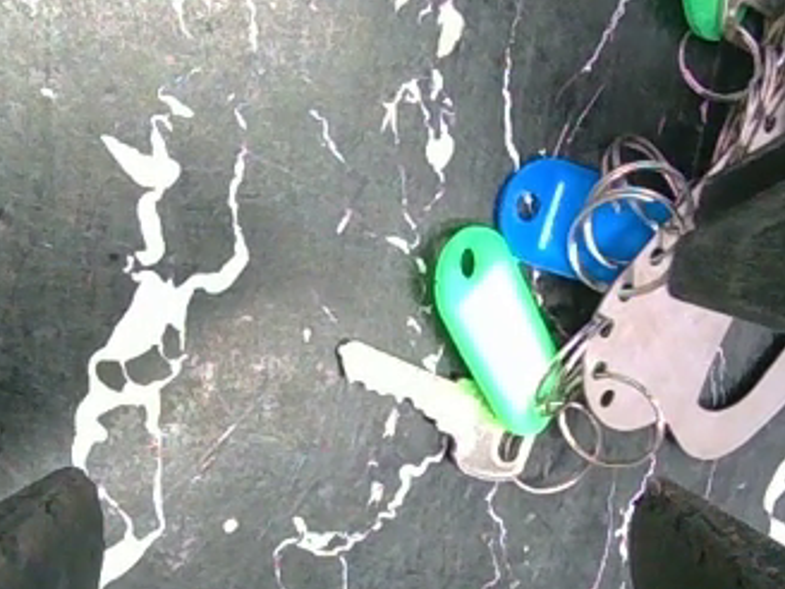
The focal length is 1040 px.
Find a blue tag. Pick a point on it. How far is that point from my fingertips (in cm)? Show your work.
Where the fingertips would meet: at (362, 490), depth: about 14.9 cm
Blue tag: at (542, 199), depth: about 20.9 cm
Forward = object depth - fingertip depth = 20.9 - 14.9 = 6.0 cm
Right of the fingertips: about 3.5 cm
Down from the fingertips: about -5.1 cm
Distance = sqrt(forward^2 + right^2 + down^2) = sqrt(6.0^2 + 3.5^2 + (-5.1)^2) = 8.6 cm
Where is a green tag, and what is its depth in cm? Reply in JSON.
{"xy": [484, 302], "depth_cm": 20.6}
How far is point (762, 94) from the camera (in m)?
0.223
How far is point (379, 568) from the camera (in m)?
0.219
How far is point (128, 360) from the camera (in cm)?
17.9
